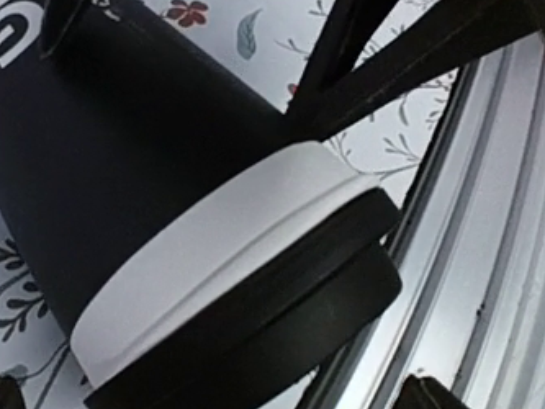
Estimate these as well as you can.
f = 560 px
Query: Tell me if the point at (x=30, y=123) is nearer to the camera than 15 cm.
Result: Yep
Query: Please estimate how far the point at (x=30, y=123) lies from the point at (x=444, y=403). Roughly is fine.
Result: 10 cm or so.
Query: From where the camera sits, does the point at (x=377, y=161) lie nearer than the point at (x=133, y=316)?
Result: Nope
